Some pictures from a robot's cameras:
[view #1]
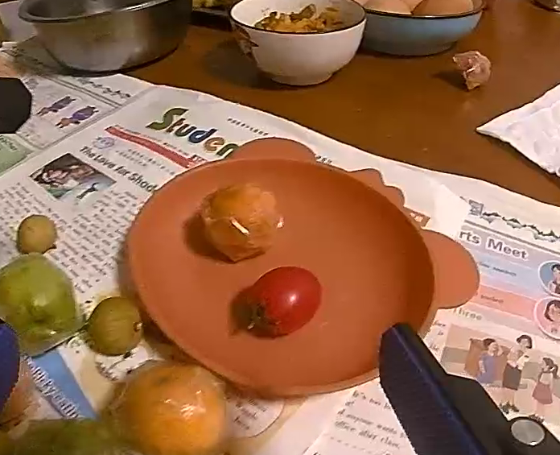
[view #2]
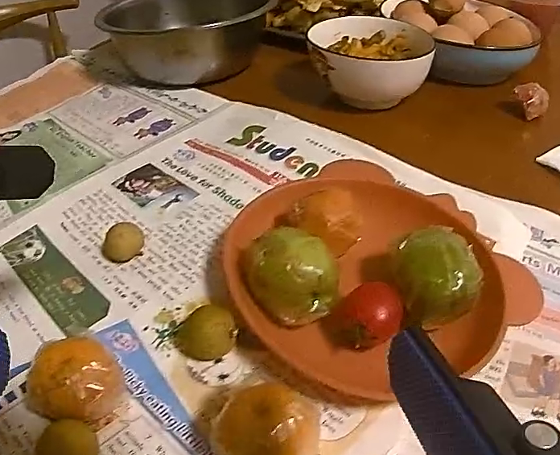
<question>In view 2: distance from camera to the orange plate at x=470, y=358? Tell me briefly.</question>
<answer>The camera is 21.2 cm from the orange plate at x=470, y=358.</answer>
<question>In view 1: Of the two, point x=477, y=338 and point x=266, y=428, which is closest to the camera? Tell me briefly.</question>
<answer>Point x=266, y=428 is closer to the camera.</answer>
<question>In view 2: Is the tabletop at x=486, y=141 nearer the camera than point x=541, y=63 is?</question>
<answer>yes</answer>
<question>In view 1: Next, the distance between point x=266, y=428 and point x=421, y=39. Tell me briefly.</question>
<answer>approx 37.1 cm</answer>
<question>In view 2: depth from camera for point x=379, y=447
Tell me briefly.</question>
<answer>The camera is 19.9 cm from point x=379, y=447.</answer>
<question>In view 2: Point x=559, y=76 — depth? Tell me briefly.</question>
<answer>The camera is 49.1 cm from point x=559, y=76.</answer>
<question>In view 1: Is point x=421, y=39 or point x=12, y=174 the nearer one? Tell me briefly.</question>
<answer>Pretty sure it's point x=12, y=174.</answer>
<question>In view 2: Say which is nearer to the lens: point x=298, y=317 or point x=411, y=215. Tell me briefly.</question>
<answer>Point x=298, y=317 is in front.</answer>
